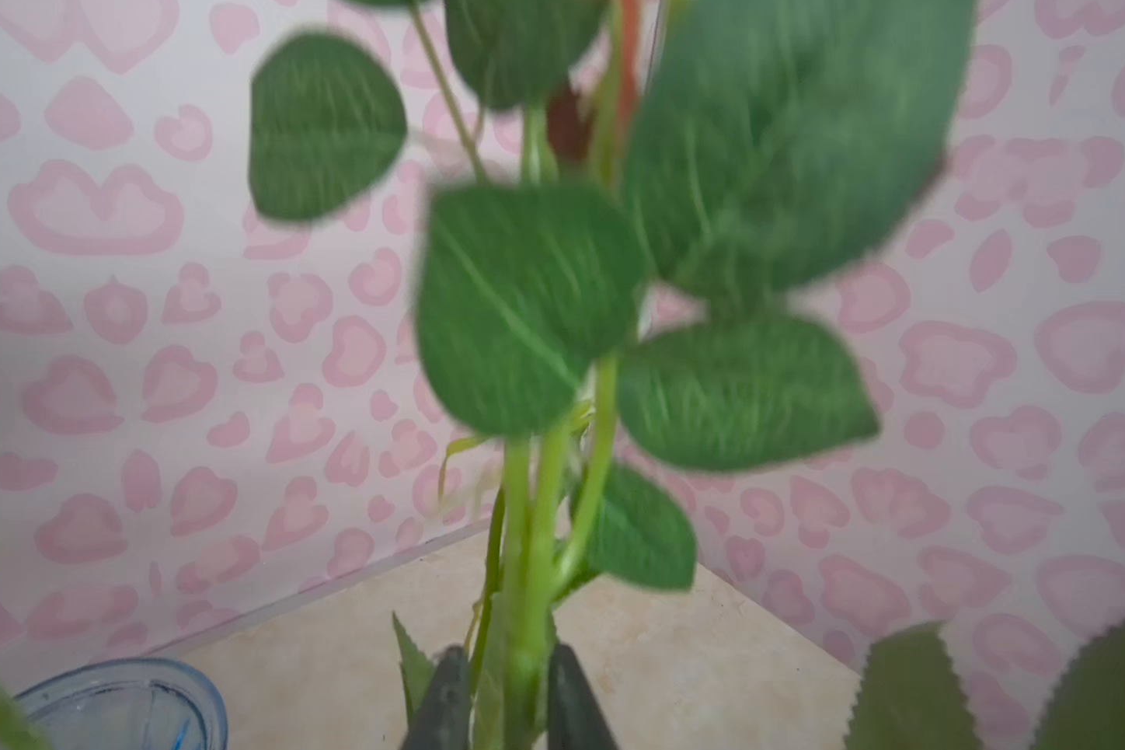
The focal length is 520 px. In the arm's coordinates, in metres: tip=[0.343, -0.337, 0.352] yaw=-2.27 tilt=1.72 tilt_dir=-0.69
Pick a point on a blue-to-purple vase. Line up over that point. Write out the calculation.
Blue-to-purple vase: at (117, 742)
Going straight down, the gripper lands at: (509, 669)
Offset right in the image ≈ -0.139 m
Offset up in the image ≈ 0.078 m, ignoring height (the point only appears below the landing spot because of the viewpoint)
Image right, in the arm's axes = (cos(yaw), sin(yaw)) = (cos(-2.27), sin(-2.27)) = (-0.644, -0.765)
Image up, in the arm's axes = (-sin(yaw), cos(yaw)) = (0.765, -0.644)
Move = offset right × image right + offset up × image up = -0.139 × (-0.644, -0.765) + 0.078 × (0.765, -0.644) = (0.149, 0.056) m
Goal = tip + move = (0.343, -0.337) + (0.149, 0.056) = (0.492, -0.281) m
Distance to move = √(0.149² + 0.056²) = 0.159 m
Already lined up (within 0.02 m)? 0.159 ≥ 0.02, so no
